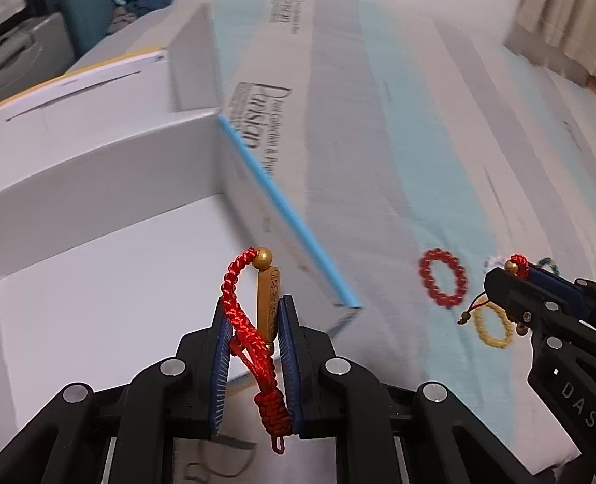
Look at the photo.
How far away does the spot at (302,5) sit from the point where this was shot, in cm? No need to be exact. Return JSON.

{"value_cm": 80}

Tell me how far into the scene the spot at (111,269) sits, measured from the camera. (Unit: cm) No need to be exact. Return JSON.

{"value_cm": 31}

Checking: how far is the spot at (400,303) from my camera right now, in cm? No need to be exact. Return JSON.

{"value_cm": 34}

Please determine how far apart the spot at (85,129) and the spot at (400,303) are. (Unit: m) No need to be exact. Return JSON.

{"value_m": 0.51}

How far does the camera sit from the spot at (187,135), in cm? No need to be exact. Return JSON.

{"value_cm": 29}

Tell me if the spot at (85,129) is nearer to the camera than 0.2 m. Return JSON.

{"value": false}

